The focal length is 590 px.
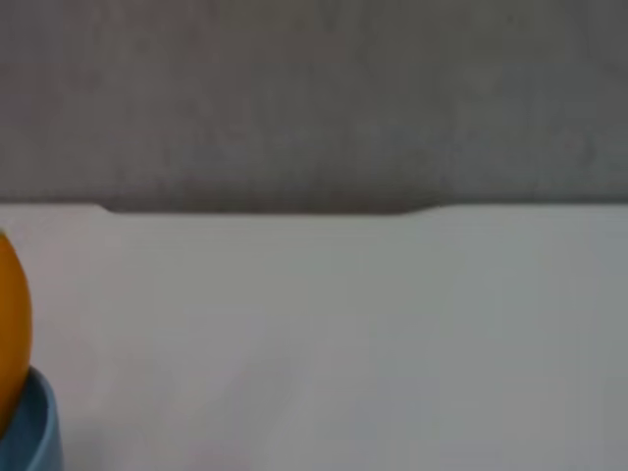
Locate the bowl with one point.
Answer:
[34, 432]

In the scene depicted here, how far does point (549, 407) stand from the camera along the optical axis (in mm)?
313

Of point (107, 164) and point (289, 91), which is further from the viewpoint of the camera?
point (107, 164)

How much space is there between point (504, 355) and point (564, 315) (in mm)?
60

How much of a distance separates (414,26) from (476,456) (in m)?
0.351

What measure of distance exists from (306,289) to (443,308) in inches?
3.96

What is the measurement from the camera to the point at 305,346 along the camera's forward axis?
377mm

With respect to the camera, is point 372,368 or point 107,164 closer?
point 372,368

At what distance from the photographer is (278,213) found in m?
0.636

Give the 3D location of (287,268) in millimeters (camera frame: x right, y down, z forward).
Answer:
(-26, 25, 474)

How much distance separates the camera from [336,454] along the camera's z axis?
0.294 metres

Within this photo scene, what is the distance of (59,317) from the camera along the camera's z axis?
1.456 ft

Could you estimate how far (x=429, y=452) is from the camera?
0.291 m

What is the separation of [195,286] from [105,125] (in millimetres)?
285

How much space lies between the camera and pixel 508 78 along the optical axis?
0.499m

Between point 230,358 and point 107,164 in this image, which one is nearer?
point 230,358

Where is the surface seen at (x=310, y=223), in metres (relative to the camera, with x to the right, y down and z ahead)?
(-0.009, -0.013, 0.554)

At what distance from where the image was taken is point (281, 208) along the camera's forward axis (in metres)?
0.630
